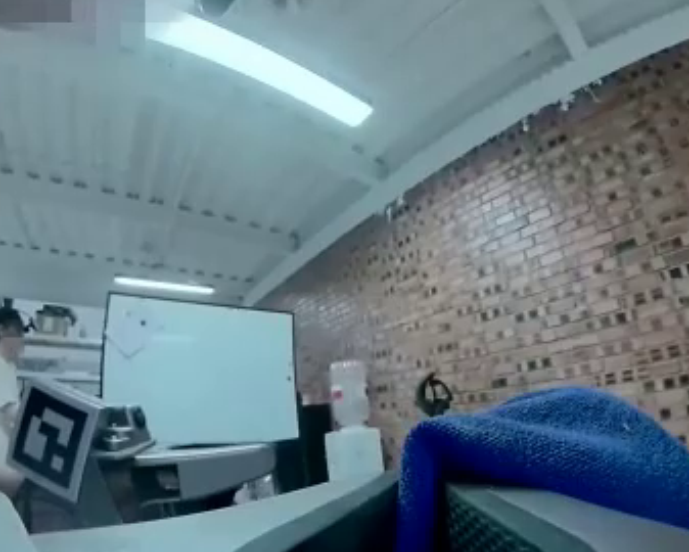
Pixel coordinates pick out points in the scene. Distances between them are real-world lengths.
(1) What is the distance between point (565, 234) and point (324, 99), measured point to point?
Solution: approx. 1.50m
(2) How far from the camera would you say point (324, 99) is?
Solution: approx. 1.69m
(3) Is point (232, 293) at less than 8.2m from the camera? True or false?
Solution: true
(4) Compute the norm of the vector from point (612, 270) to point (148, 383).
Solution: approx. 2.60m
(5) Please estimate how far point (232, 293) lies from point (673, 264).
Solution: approx. 5.35m
